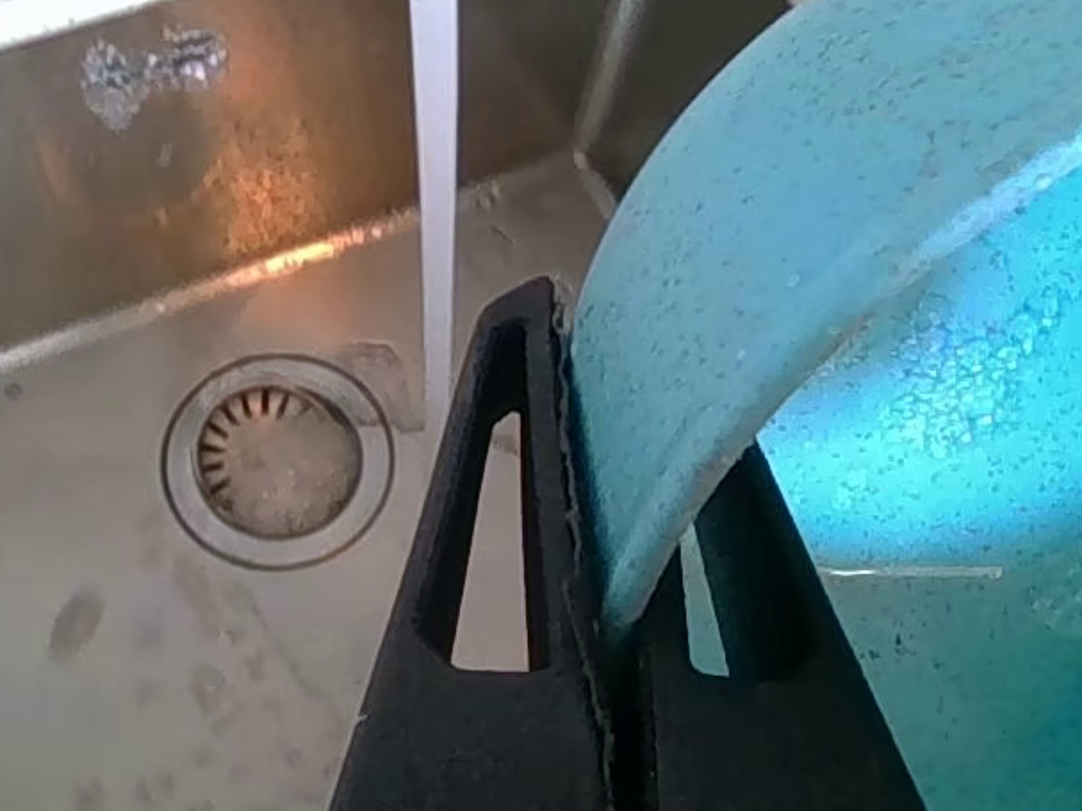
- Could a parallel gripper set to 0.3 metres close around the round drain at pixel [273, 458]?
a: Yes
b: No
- a
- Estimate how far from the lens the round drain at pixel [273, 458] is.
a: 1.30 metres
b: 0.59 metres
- b
